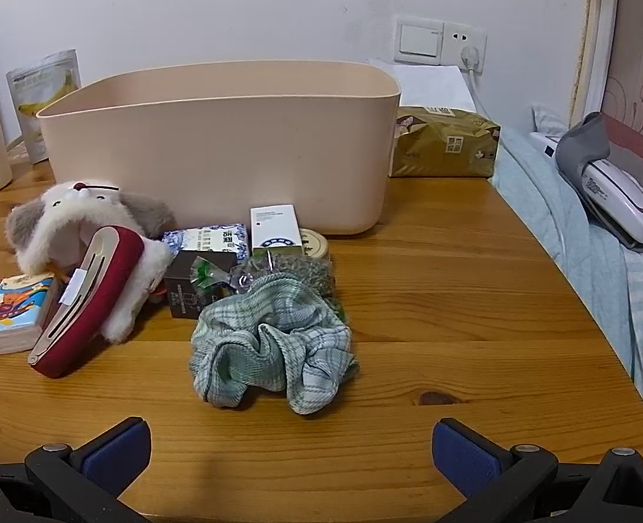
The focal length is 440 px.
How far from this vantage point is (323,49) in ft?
2.38

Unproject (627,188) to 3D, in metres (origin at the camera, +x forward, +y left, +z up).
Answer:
(0.513, -0.434, 0.119)

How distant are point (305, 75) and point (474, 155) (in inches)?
8.15

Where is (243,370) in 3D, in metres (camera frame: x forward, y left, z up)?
(0.201, 0.037, -0.051)

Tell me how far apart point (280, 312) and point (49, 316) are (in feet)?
0.52

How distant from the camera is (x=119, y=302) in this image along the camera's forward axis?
9.58 inches

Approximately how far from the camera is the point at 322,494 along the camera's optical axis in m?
0.17

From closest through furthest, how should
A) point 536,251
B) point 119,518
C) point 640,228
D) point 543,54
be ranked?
point 119,518 < point 536,251 < point 640,228 < point 543,54

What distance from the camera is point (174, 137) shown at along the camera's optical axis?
0.945 feet

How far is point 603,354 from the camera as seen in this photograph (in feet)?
0.83

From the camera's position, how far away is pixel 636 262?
490 mm

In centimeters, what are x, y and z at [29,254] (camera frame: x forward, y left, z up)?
(26.0, 20.2, 1.1)

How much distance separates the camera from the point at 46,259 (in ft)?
0.87

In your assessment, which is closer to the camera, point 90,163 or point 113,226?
point 113,226

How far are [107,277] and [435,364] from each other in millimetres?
198

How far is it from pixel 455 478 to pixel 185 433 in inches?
5.43

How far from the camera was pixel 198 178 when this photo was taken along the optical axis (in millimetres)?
309

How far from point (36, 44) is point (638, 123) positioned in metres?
1.11

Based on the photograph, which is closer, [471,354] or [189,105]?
[471,354]

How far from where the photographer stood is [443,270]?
12.86 inches

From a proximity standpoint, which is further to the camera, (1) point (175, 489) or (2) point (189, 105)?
(2) point (189, 105)

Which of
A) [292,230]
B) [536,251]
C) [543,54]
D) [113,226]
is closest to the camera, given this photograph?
[113,226]

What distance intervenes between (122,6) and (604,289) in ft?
2.89
